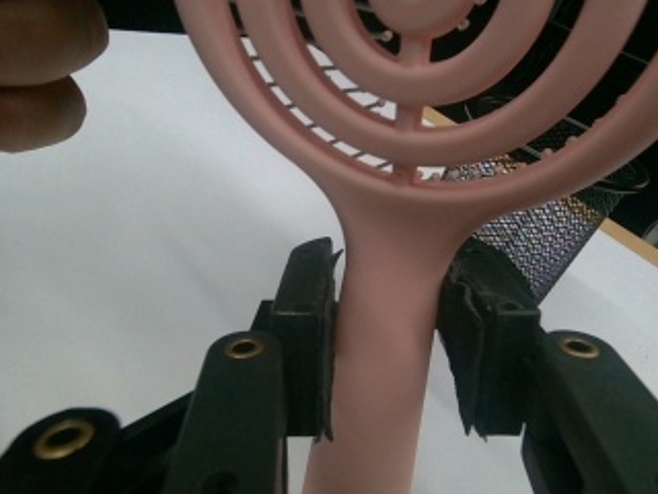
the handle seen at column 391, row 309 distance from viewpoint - 3.2 inches
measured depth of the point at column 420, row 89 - 2.6 inches
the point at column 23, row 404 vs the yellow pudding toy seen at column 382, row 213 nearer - Yellow pudding toy not found
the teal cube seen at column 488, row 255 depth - Not visible
